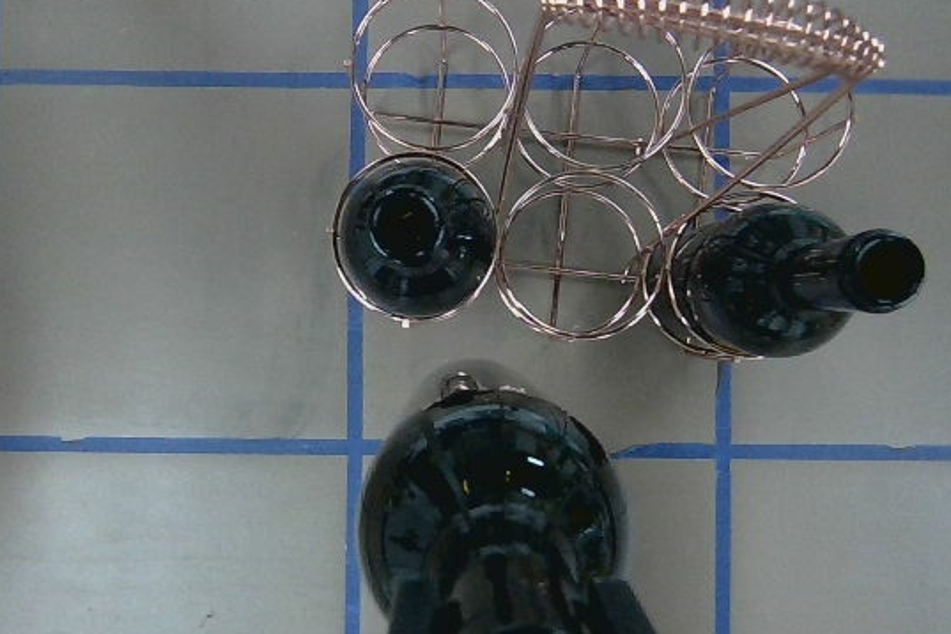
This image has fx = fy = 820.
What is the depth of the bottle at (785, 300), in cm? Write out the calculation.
Physical span ≈ 6.8 cm
Opposite edges: (772, 357), (807, 209)
Apparent span = √((807 - 772)² + (357 - 209)²) = 152 px
Depth = focal length × physical span / apparent span = 820 × 6.8 / 152 = 36.7 cm
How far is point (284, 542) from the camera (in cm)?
52.7
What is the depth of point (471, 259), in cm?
36.2
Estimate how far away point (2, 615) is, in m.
0.526
